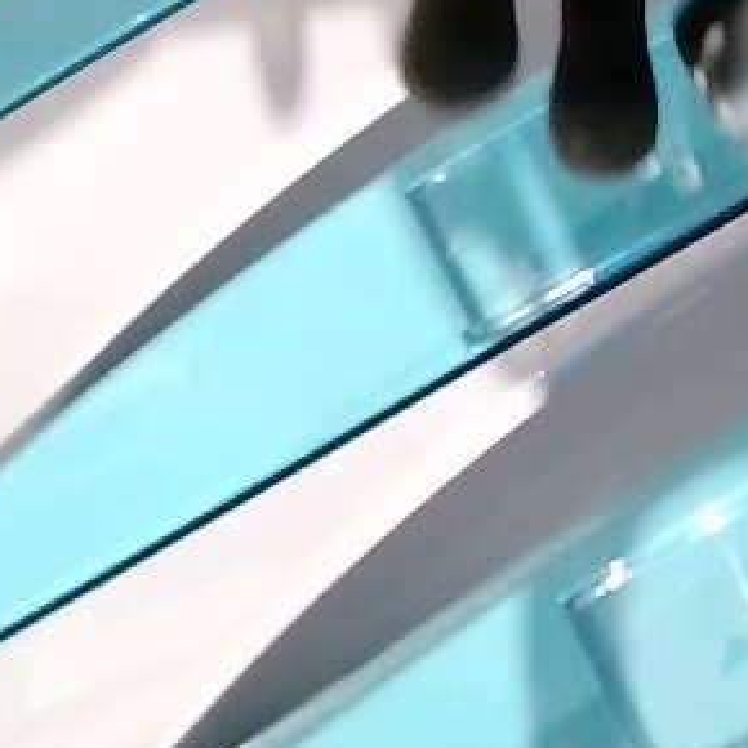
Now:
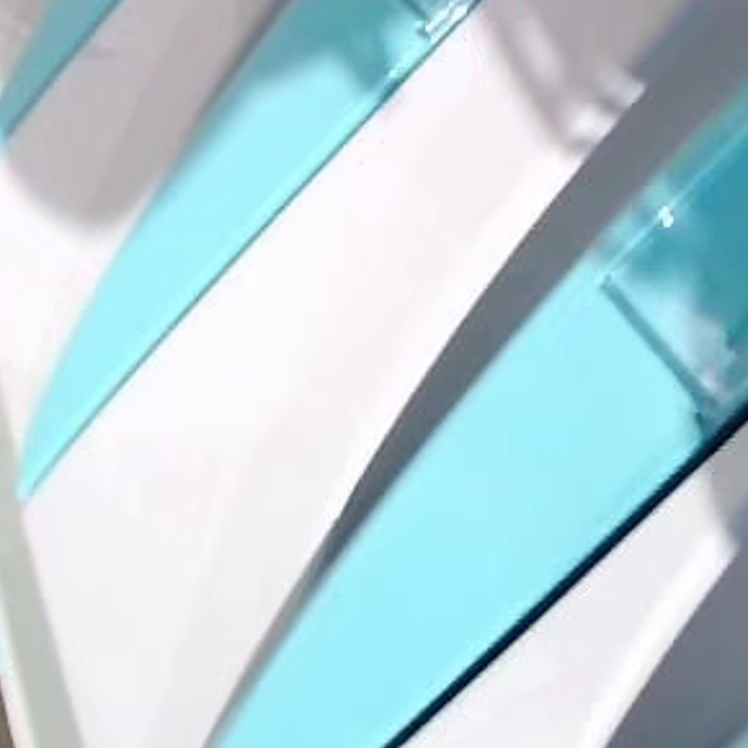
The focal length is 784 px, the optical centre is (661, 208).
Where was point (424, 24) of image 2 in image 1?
out of view
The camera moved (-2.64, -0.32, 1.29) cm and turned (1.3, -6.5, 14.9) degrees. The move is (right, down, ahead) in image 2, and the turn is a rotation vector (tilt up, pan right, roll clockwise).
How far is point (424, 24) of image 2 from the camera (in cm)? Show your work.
Same point in image 1: out of view, so can't triangulate
Estimated depth ~ 24.5 cm
